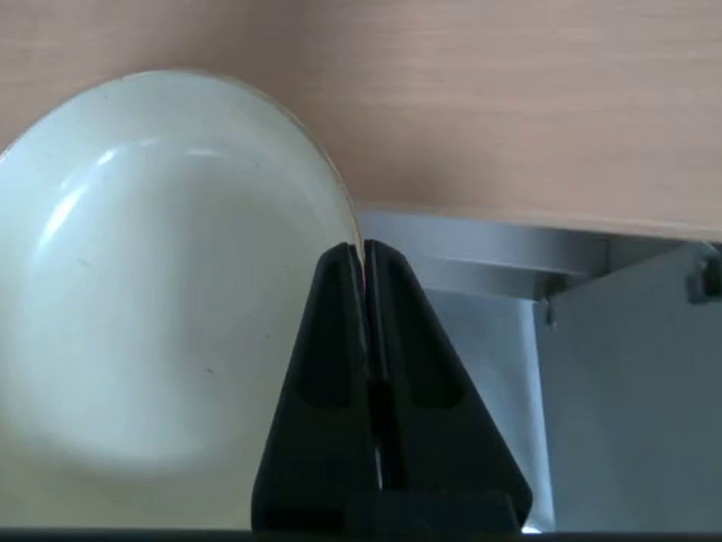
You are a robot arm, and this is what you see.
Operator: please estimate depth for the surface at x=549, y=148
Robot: Somewhere near 18.3cm.
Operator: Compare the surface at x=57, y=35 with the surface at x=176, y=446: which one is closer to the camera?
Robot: Looks like the surface at x=176, y=446.
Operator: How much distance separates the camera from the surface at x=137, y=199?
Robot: About 16.9cm from the camera.
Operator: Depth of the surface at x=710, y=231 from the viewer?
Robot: Roughly 17.2cm.
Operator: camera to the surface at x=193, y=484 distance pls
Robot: About 15.2cm from the camera.
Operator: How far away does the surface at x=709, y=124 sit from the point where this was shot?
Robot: Its depth is about 17.8cm.
